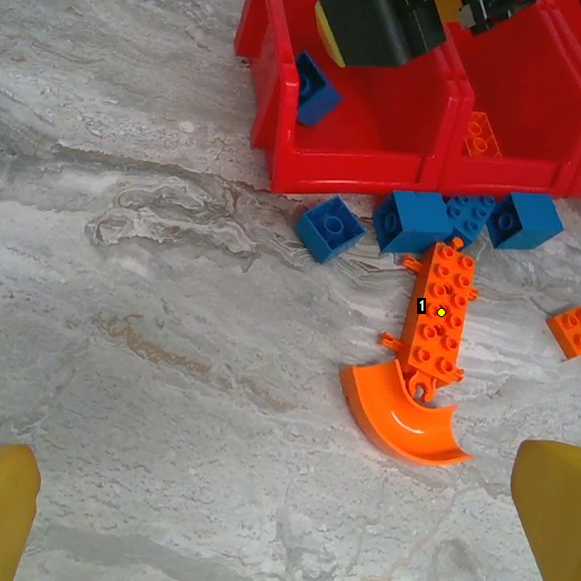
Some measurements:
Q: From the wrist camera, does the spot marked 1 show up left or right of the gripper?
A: Right
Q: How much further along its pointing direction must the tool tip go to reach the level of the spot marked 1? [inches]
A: 7.9 inches
